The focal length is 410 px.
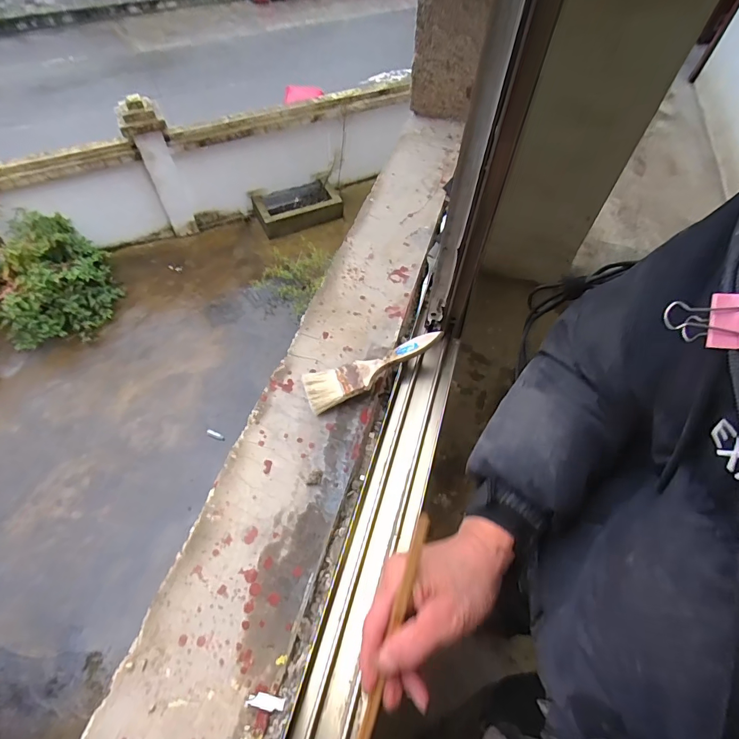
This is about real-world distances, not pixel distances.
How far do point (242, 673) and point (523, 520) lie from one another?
0.941 feet

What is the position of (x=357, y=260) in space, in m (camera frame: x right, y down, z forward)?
(-0.020, -0.178, 0.678)

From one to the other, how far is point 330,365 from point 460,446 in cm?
90.3

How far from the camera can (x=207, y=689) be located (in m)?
0.367

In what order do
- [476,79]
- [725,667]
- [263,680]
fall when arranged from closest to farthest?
1. [725,667]
2. [263,680]
3. [476,79]

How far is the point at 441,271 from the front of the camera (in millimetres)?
488

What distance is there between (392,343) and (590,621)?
394 millimetres

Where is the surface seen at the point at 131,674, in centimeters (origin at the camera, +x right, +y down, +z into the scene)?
(-21.6, 27.7, 37.6)

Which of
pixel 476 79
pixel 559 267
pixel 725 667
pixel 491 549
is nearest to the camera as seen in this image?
pixel 725 667

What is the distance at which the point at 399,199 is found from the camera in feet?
2.543

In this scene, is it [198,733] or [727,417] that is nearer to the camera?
[727,417]

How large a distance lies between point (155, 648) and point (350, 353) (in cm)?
38.1

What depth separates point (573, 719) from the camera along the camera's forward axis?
259 millimetres

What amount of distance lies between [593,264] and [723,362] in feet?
6.595

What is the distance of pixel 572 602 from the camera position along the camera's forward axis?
0.304 metres

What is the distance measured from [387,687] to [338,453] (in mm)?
234

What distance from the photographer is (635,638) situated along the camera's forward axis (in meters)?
0.222

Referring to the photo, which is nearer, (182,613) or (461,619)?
(461,619)

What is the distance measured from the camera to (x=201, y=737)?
34.9cm

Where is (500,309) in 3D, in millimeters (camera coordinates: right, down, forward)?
(526, -241, 1665)

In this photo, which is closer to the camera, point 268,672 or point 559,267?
point 268,672

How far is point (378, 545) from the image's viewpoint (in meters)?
0.441

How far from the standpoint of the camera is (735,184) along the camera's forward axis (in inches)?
80.58
